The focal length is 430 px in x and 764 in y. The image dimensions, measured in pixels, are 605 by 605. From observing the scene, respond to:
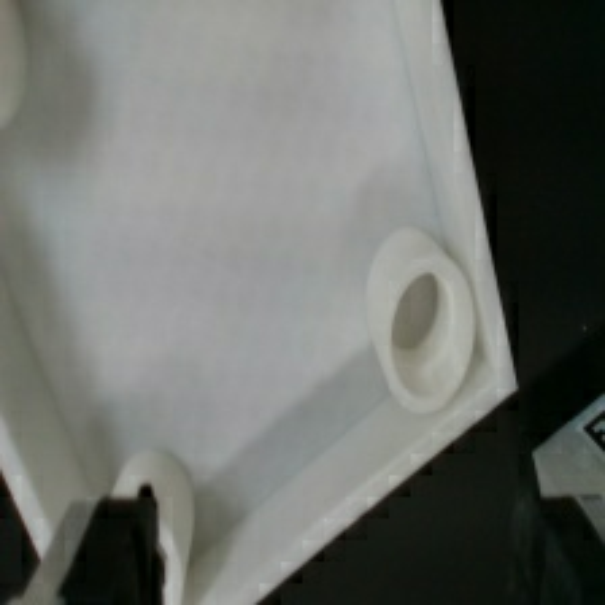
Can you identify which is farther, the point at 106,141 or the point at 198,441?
the point at 198,441

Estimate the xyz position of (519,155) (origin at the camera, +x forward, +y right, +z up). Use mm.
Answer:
(170, 85, 32)

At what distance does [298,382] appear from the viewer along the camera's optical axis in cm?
17.3

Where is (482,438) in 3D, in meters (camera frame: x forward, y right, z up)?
(0.189, 0.077, -0.035)

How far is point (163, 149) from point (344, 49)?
69mm

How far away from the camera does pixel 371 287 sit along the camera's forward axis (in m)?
0.163

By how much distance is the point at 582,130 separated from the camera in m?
0.171

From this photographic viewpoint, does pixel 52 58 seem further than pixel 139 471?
No

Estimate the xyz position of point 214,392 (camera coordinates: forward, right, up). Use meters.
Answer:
(0.170, -0.037, -0.021)

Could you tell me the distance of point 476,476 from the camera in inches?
7.56

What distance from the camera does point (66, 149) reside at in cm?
15.1

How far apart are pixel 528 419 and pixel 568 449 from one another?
1.7 cm

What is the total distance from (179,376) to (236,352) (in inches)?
0.89

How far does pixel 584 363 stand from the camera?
18.8 cm

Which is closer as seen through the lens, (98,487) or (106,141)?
(106,141)

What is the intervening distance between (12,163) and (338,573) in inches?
6.19

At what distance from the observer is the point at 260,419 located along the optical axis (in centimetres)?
17.3

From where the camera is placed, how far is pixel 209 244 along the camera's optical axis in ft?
0.528

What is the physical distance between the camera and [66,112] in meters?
0.149

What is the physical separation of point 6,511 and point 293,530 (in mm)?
116

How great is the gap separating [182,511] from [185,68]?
0.308ft
